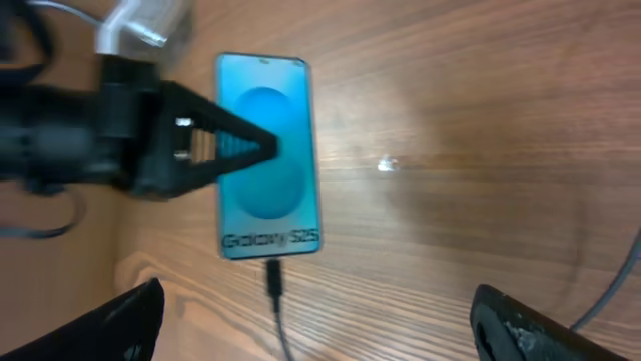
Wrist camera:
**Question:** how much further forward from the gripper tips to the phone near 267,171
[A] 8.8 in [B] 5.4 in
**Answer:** B

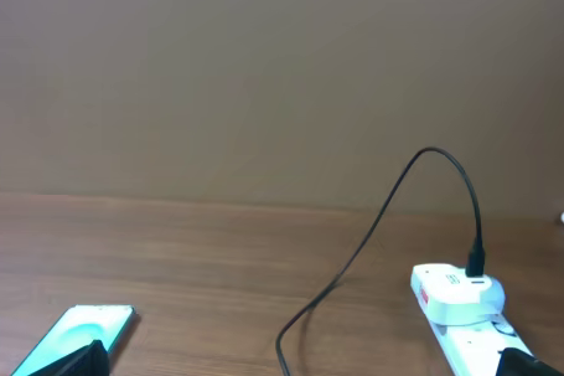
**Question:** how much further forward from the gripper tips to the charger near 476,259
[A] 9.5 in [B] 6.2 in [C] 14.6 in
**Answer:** A

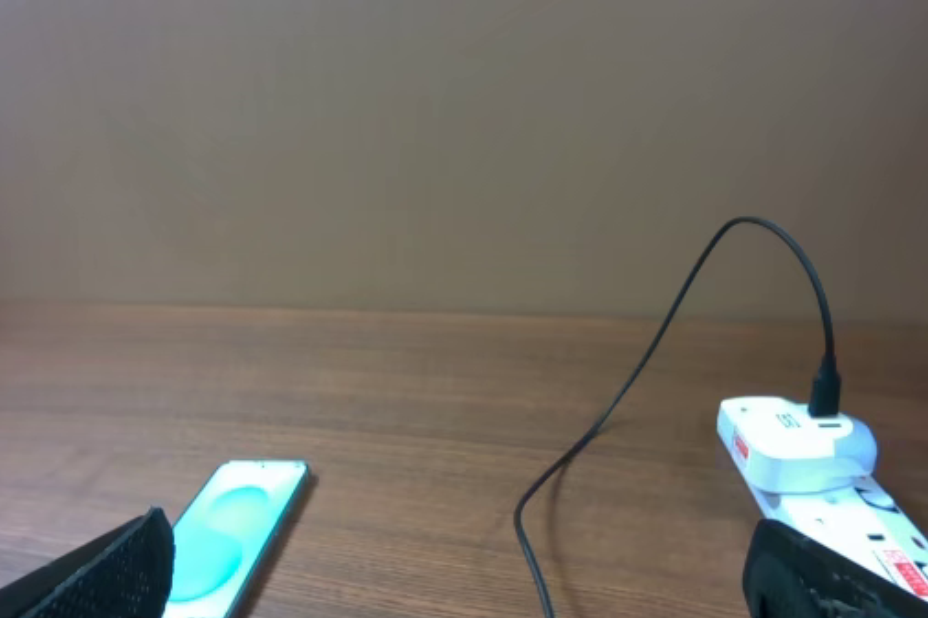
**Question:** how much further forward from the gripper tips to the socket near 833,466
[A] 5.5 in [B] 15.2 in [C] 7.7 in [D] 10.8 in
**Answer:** C

